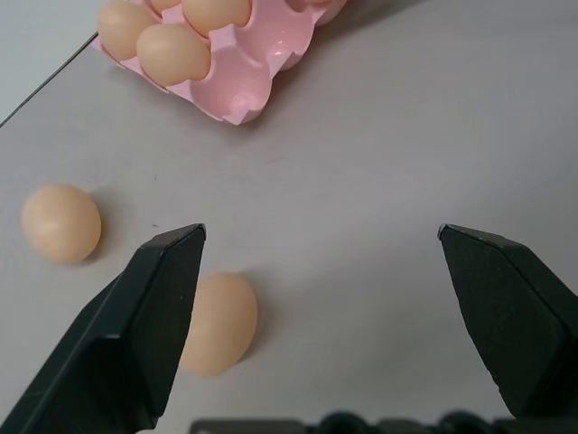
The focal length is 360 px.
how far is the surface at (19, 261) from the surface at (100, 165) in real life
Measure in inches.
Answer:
3.0 inches
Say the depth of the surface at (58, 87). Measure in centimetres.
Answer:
27.2 centimetres
